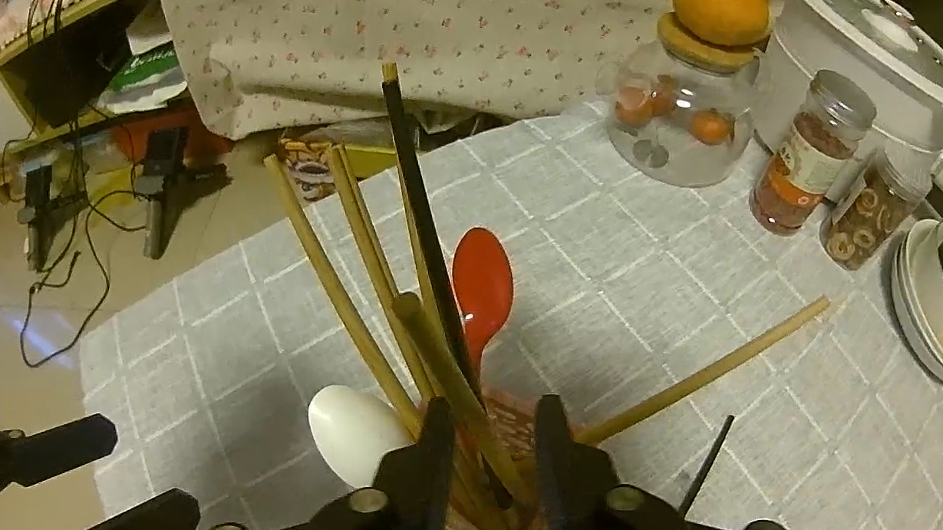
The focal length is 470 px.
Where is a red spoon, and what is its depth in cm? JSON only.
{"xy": [483, 281], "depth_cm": 17.2}
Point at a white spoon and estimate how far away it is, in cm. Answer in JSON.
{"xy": [353, 434], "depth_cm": 16.1}
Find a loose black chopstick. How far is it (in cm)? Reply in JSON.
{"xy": [706, 465], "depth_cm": 27.3}
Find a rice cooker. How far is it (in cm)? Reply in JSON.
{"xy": [871, 66], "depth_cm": 25.5}
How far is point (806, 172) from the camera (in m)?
0.304
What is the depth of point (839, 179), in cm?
34.2
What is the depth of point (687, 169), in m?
0.380
